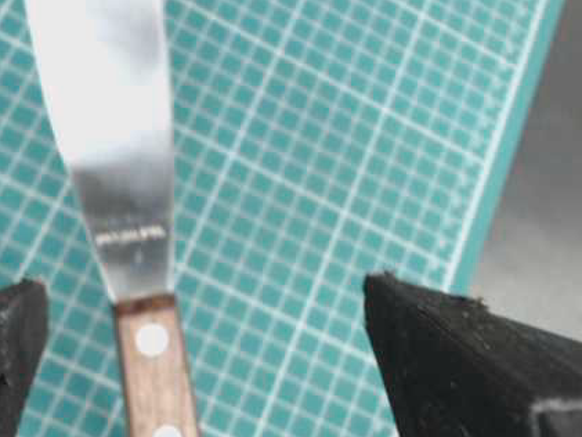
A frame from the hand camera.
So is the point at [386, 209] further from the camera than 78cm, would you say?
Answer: no
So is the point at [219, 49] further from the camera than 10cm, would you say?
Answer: yes
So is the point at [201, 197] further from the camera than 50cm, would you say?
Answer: no
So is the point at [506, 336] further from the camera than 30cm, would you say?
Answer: no
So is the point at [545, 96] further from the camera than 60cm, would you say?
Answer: no
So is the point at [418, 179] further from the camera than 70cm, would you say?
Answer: no
